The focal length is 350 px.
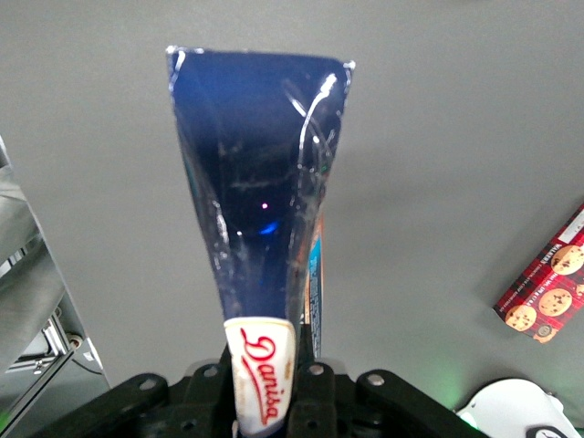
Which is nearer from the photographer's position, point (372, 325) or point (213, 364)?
point (213, 364)

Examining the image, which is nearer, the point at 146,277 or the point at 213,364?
the point at 213,364

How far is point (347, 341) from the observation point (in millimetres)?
616

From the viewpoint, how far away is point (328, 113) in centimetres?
8.2

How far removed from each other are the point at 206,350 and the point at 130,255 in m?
0.209

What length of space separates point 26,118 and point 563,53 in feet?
2.311

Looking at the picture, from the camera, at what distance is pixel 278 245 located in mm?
84

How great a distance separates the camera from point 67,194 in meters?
0.500

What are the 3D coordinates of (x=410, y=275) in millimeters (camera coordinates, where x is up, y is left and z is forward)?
(-83, -187, 571)

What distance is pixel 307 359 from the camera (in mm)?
126

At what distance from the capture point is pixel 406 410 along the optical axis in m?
0.094

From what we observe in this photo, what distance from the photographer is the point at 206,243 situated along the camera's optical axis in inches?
3.42

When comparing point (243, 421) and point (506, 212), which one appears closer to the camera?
point (243, 421)

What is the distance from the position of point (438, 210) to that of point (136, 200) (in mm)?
444

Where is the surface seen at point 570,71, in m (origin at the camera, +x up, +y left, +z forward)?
(0.201, -0.365, 0.467)

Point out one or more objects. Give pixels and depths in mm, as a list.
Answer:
- cookie box [260,183]: 81 mm

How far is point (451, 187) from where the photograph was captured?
518 millimetres

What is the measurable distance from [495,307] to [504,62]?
386 mm
